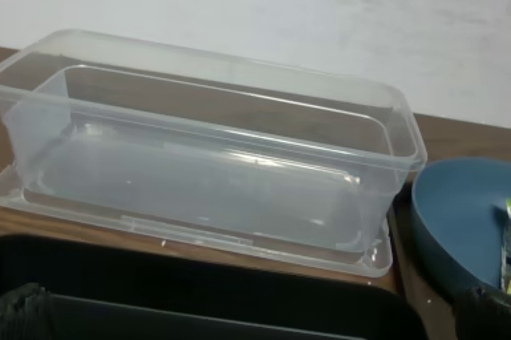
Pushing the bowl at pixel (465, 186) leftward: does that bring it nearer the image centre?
yes
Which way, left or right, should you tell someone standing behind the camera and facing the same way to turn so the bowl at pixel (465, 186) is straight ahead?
right
